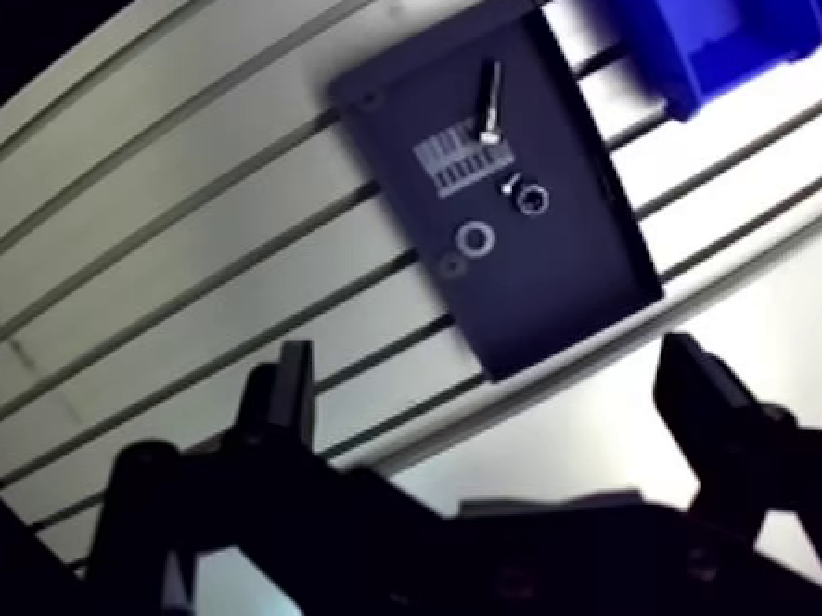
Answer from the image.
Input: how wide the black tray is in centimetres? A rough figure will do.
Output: 13 centimeters
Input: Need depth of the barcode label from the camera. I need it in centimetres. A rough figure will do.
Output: 41 centimeters
